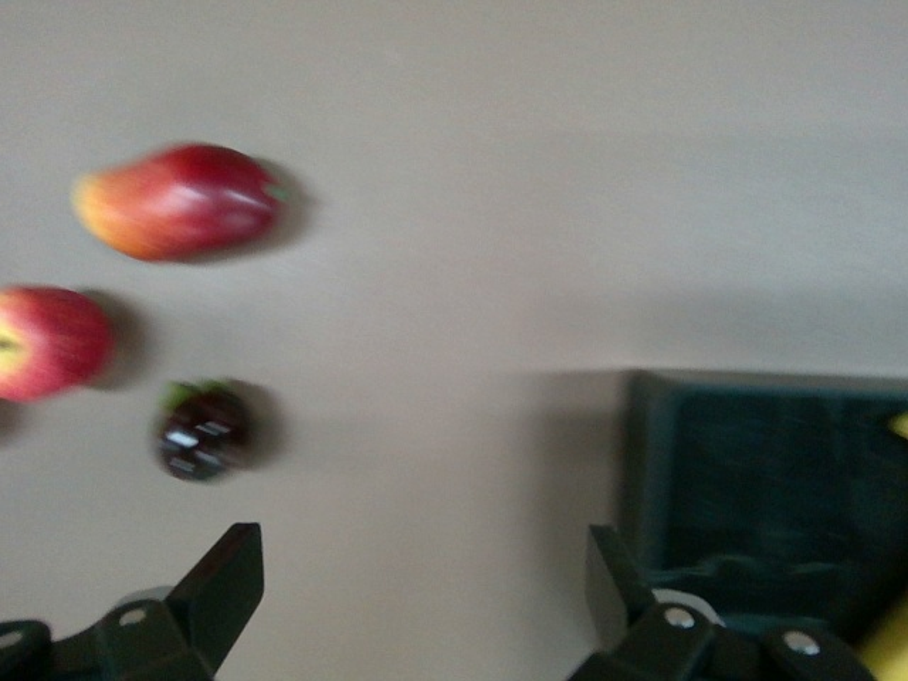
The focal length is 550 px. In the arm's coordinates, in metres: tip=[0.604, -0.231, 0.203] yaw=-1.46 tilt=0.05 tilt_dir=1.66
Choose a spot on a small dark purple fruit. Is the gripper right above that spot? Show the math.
Small dark purple fruit: at (203, 429)
Spot straight below the gripper: (457, 412)
Offset right in the picture ≈ -0.152 m
Offset up in the picture ≈ 0.000 m
Picture right, in the arm's axes = (cos(yaw), sin(yaw)) = (cos(-1.46), sin(-1.46)) = (0.111, -0.994)
Picture up, in the arm's axes = (-sin(yaw), cos(yaw)) = (0.994, 0.111)
Move = offset right × picture right + offset up × picture up = -0.152 × (0.111, -0.994) + 0.000 × (0.994, 0.111) = (-0.017, 0.151) m
Target = tip + move = (0.604, -0.231) + (-0.017, 0.151) = (0.587, -0.080) m
Distance to move = √((-0.017)² + 0.151²) = 0.152 m
Lined up (within 0.02 m)? 0.152 ≥ 0.02, so no
